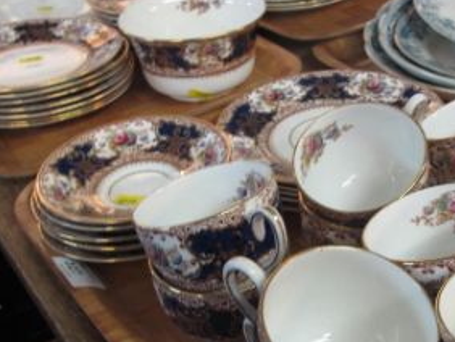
Measured from the camera, the small footed bowl at pixel (194,39) is 81.3 centimeters away.
Looking through the camera, the stack of plate at pixel (297,108) is about 80.7 centimeters away.
